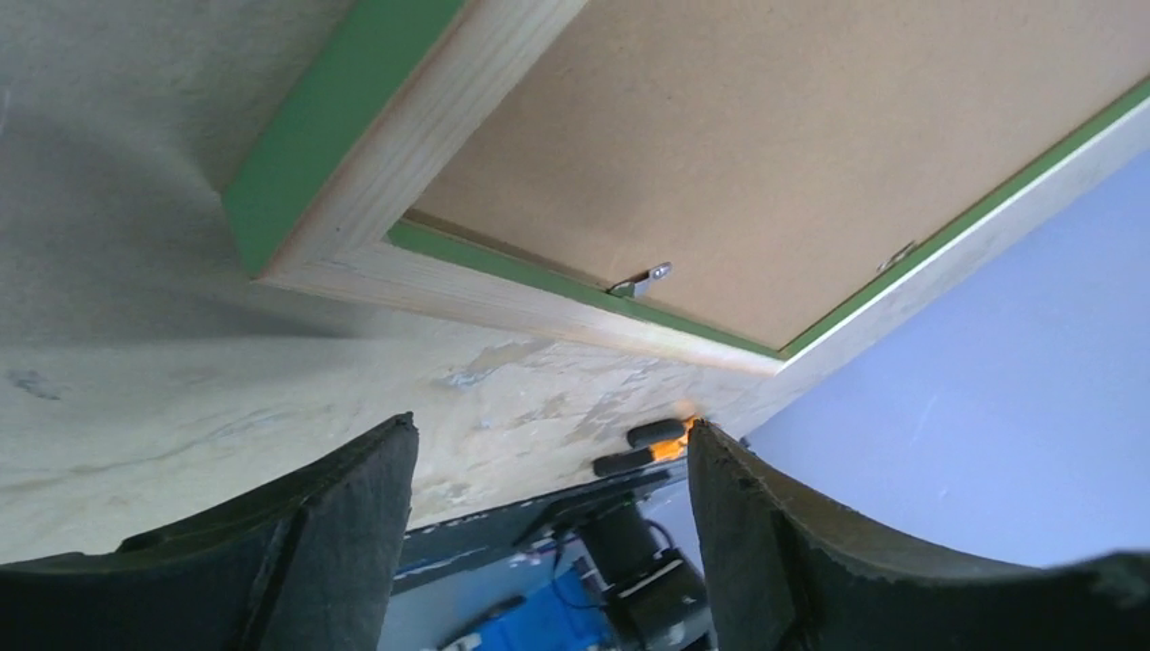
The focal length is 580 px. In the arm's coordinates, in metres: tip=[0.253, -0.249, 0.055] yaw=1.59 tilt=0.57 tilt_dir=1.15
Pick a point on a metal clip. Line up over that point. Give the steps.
Metal clip: at (632, 288)
Spot straight below the gripper: (480, 302)
Offset right in the picture ≈ 0.045 m
Offset up in the picture ≈ -0.011 m, ignoring height (the point only appears above the landing spot because of the viewpoint)
Picture right, in the arm's axes = (cos(yaw), sin(yaw)) = (cos(1.59), sin(1.59)) = (-0.019, 1.000)
Picture up, in the arm's axes = (-sin(yaw), cos(yaw)) = (-1.000, -0.019)
Move = offset right × picture right + offset up × picture up = 0.045 × (-0.019, 1.000) + (-0.011) × (-1.000, -0.019) = (0.010, 0.045) m
Target = tip + move = (0.253, -0.249) + (0.010, 0.045) = (0.263, -0.204) m
Distance to move = √(0.010² + 0.045²) = 0.046 m
Lined up before the move (within 0.02 m)? 0.046 ≥ 0.02, so no
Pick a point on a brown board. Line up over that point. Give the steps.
Brown board: at (749, 141)
Spot straight below the gripper: (480, 302)
Offset right in the picture ≈ 0.077 m
Offset up in the picture ≈ 0.035 m
Picture right, in the arm's axes = (cos(yaw), sin(yaw)) = (cos(1.59), sin(1.59)) = (-0.019, 1.000)
Picture up, in the arm's axes = (-sin(yaw), cos(yaw)) = (-1.000, -0.019)
Move = offset right × picture right + offset up × picture up = 0.077 × (-0.019, 1.000) + 0.035 × (-1.000, -0.019) = (-0.036, 0.076) m
Target = tip + move = (0.253, -0.249) + (-0.036, 0.076) = (0.217, -0.173) m
Distance to move = √((-0.036)² + 0.076²) = 0.084 m
Lined up before the move (within 0.02 m)? 0.084 ≥ 0.02, so no
